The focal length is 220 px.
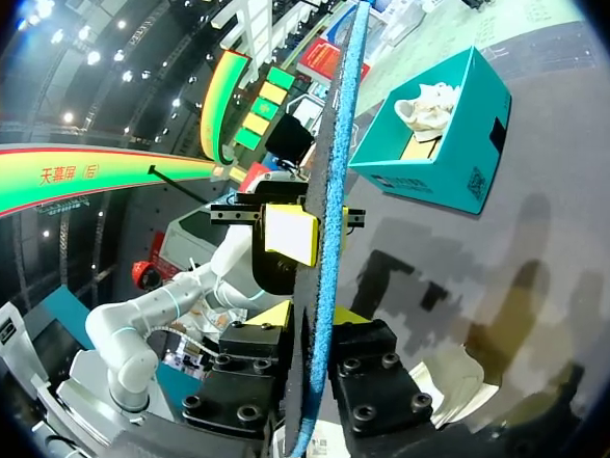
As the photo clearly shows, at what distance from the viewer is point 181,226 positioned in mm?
5055

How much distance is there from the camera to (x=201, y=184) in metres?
7.068

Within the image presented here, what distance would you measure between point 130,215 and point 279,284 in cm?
837.0

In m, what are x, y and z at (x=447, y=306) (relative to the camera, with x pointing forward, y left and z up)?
(0.268, -0.215, -0.120)

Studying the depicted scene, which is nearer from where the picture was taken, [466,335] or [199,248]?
[466,335]

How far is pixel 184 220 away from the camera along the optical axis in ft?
17.462

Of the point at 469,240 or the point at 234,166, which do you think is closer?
the point at 469,240

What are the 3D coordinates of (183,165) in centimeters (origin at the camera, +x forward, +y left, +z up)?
(665.4, 426.6, 218.9)

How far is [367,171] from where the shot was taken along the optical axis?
20.13 inches

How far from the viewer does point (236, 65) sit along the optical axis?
18.107ft

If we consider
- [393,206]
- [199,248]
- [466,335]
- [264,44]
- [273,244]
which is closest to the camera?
[273,244]

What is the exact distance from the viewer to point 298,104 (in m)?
6.743

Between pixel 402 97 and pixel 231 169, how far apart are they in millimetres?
7666

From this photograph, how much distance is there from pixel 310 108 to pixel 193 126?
164.06 inches

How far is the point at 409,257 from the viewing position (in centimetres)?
40.6

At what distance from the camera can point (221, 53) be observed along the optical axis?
5.259 m

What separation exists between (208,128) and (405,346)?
25.920 ft

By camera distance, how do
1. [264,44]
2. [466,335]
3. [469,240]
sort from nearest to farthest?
[466,335] < [469,240] < [264,44]

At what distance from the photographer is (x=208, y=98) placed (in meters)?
5.929

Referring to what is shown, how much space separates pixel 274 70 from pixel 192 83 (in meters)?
2.889

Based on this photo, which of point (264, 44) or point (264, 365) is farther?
point (264, 44)

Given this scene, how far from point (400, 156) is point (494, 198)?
392 millimetres

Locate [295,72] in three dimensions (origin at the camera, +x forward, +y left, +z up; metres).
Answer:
(6.316, 0.344, 5.497)
